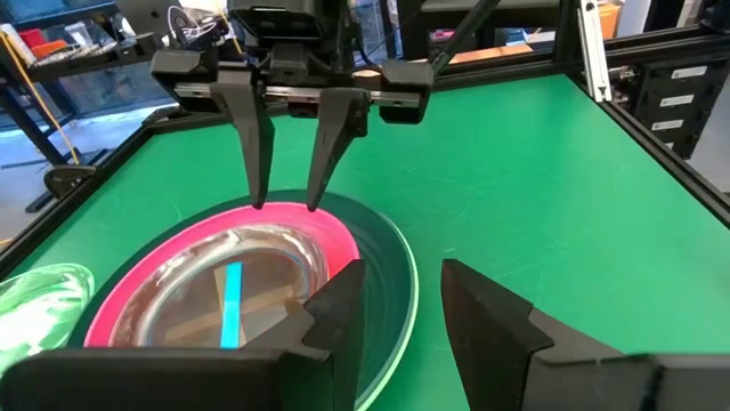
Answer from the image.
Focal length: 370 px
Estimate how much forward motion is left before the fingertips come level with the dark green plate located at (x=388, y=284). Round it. Roughly 14 cm.
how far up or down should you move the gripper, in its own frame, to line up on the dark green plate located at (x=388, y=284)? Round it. Down by 9 cm.
